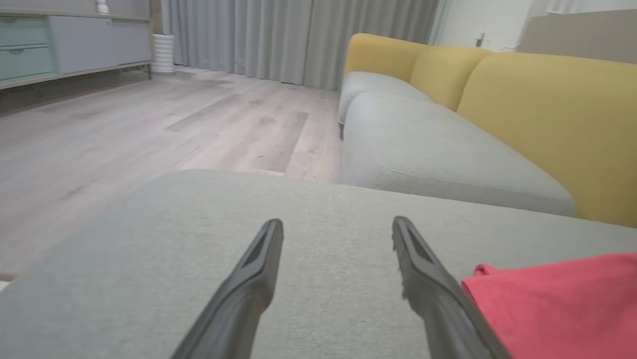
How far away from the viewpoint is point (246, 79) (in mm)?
3509

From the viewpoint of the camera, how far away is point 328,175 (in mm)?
1385

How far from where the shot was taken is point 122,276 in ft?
0.817

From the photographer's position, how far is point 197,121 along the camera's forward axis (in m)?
1.836

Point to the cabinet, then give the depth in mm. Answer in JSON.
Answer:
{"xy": [51, 44], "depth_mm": 1698}

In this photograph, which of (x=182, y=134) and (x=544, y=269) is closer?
(x=544, y=269)

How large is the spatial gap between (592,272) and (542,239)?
0.513 ft

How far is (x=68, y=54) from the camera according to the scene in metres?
1.821

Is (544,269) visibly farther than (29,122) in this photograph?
No

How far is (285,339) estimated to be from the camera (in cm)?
20.5

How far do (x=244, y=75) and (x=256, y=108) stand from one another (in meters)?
1.656

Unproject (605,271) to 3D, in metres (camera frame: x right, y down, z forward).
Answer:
(0.258, 0.082, 0.224)

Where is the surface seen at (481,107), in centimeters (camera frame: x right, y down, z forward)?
(78.4, -34.7, 133.4)

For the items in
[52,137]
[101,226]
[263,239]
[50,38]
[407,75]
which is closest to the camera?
[263,239]

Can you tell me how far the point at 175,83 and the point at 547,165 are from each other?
9.479 feet

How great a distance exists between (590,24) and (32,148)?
2.448 m

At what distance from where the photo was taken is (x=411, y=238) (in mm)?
91

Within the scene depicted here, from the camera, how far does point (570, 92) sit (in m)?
0.824
